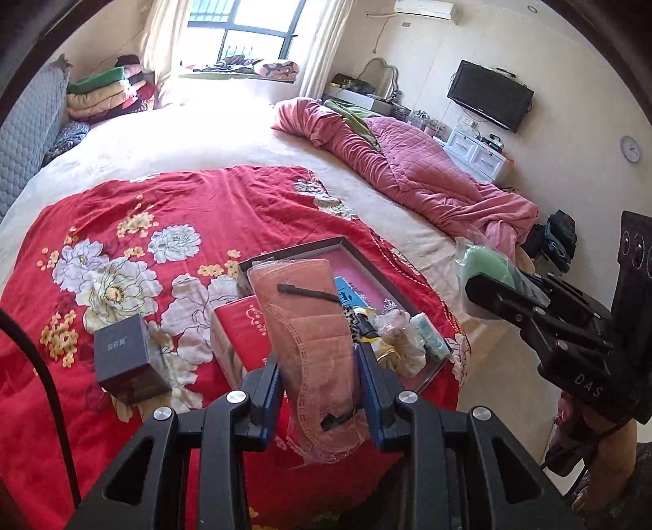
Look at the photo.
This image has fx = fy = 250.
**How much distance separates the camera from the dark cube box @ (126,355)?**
Estimated at 19.6 cm.

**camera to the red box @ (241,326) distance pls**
Estimated at 23.9 cm.

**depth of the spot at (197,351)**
Somewhere near 28.3 cm.

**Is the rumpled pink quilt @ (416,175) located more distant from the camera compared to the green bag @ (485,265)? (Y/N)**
Y

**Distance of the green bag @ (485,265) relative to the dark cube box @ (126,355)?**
I'd say 32.5 cm.

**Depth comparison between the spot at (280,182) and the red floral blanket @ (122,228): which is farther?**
The spot at (280,182) is the more distant one.

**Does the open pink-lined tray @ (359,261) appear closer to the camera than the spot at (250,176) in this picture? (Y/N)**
Y

